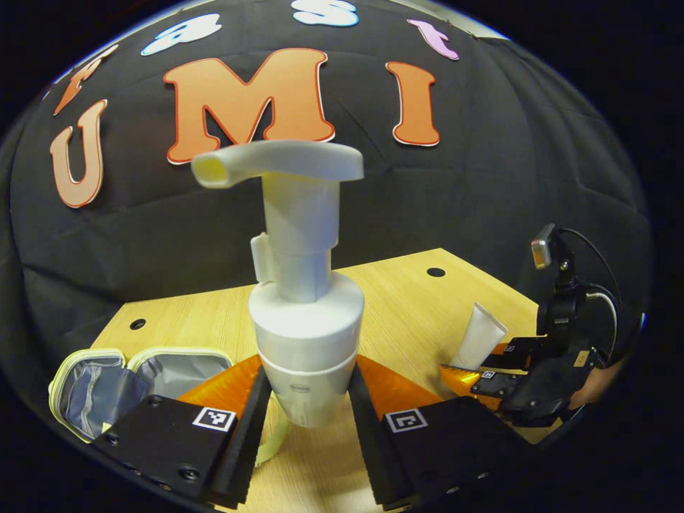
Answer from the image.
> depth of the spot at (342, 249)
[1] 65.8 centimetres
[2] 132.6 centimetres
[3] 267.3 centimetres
[1]
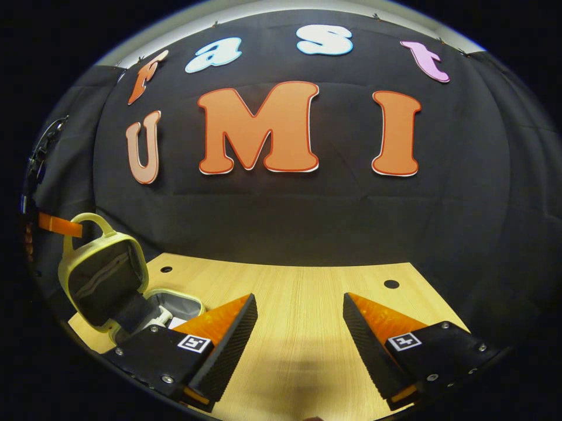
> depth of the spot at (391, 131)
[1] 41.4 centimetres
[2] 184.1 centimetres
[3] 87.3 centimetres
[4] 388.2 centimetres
[1]
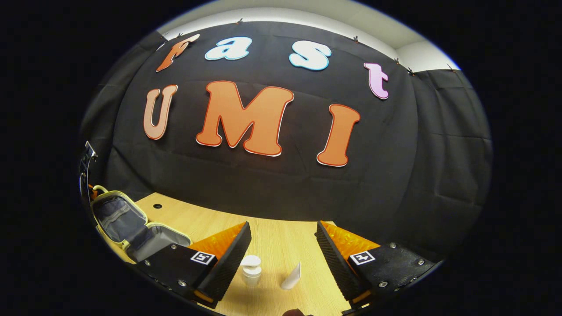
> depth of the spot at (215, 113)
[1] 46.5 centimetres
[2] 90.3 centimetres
[1]
